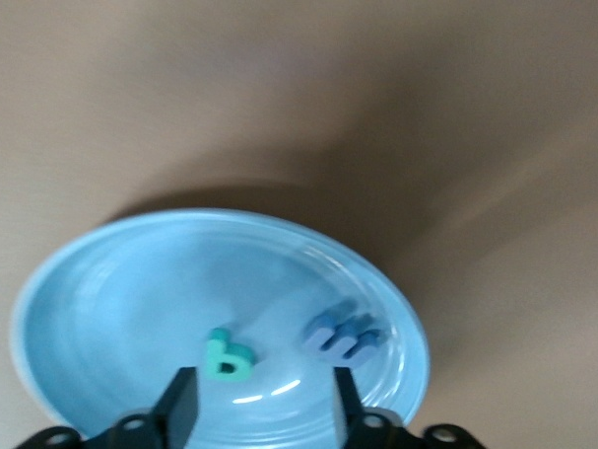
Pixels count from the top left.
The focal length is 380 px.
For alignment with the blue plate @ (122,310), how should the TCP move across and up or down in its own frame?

Left 73 millimeters; up 25 millimeters

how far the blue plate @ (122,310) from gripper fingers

About 82 millimeters

